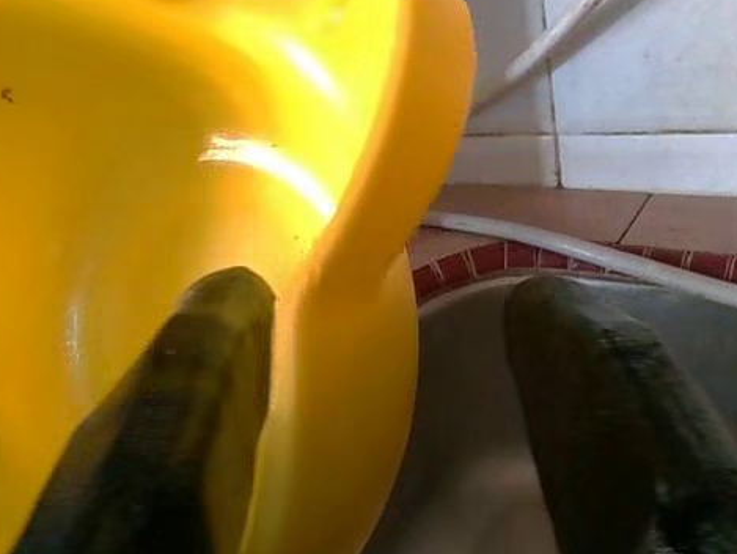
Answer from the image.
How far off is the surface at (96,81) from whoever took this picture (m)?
0.128 m
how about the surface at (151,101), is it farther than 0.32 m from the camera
nope
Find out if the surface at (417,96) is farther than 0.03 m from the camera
yep
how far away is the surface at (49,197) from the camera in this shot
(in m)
0.146 m
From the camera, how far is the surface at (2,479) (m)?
0.146 m
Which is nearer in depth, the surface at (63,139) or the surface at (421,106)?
the surface at (421,106)
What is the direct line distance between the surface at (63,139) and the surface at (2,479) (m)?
0.082 m
